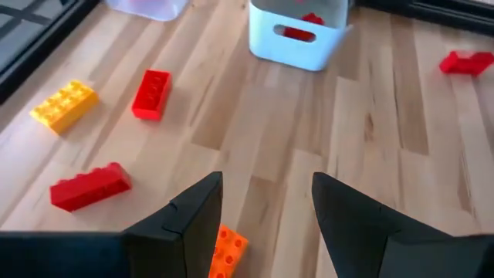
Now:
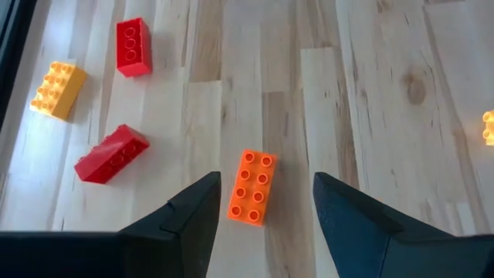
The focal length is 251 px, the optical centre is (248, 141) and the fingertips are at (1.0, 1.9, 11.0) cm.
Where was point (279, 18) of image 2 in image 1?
[284, 116]
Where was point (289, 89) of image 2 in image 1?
[276, 181]
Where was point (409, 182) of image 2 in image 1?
out of view
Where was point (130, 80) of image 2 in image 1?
[137, 121]
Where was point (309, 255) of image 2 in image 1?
out of view
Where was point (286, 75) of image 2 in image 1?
[277, 167]
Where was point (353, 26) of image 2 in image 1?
[342, 145]
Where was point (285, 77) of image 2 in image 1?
[276, 168]
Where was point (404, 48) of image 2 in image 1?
[377, 178]
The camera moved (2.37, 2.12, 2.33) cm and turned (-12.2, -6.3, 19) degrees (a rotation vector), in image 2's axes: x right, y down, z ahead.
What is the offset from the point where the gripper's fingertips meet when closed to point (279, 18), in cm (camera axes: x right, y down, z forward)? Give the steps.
In image 1: (284, 116)
Lens distortion: small
Without the rotation = (284, 116) rotated by (12.2, 6.3, -19) degrees = (295, 44)
Parallax in y = 44 - 18 = 26 px
Pixels from centre = 44 - 141 = -97 px
Depth = (focal length · move down - pixels from centre · move ahead) / parallax = (251 · 2.12 - (-97) · 2.33) / 26 = (532.12 - (-226.01)) / 26 = 758.13 / 26 = 29.2 cm
Right of the camera = (x - centre x) · depth / focal length = (279 - 248) · 29.2 / 251 = 3.6 cm
Down from the camera = (y - centre y) · depth / focal length = (18 - 141) · 29.2 / 251 = -14.3 cm
Offset = (right, down, depth) - fingertips = (3.6, -14.3, 29.2) - (1.0, 1.9, 11.0) = (2.6, -16.2, 18.2) cm
If I closed now, would that point be between the fingertips? no
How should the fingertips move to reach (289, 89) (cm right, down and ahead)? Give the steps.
In image 1: (276, 181)
Lens distortion: small
Without the rotation = (276, 181) rotated by (12.2, 6.3, -19) degrees = (307, 112)
Parallax in y = 112 - 89 = 23 px
Pixels from centre = 112 - 141 = -29 px
Depth = (focal length · move down - pixels from centre · move ahead) / parallax = (251 · 2.12 - (-29) · 2.33) / 23 = (532.12 - (-67.57)) / 23 = 599.69 / 23 = 26.1 cm
Right of the camera = (x - centre x) · depth / focal length = (289 - 248) · 26.1 / 251 = 4.3 cm
Down from the camera = (y - centre y) · depth / focal length = (89 - 141) · 26.1 / 251 = -5.4 cm
Offset = (right, down, depth) - fingertips = (4.3, -5.4, 26.1) - (1.0, 1.9, 11.0) = (3.3, -7.3, 15.1) cm
If I closed now, would that point be between the fingertips? no
